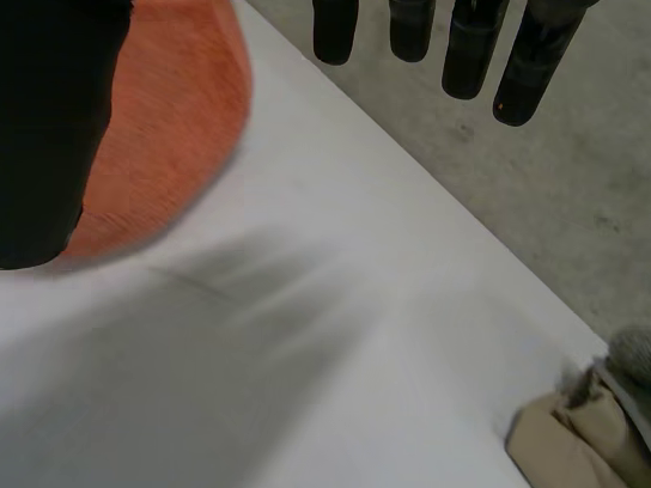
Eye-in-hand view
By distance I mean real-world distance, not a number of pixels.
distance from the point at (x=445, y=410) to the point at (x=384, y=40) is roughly 21.3 in
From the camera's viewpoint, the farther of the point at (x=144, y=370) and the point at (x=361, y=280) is the point at (x=361, y=280).
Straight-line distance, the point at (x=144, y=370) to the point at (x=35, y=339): 1.5 in.
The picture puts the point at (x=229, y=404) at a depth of 7.4 in.
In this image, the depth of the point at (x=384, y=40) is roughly 25.8 in.
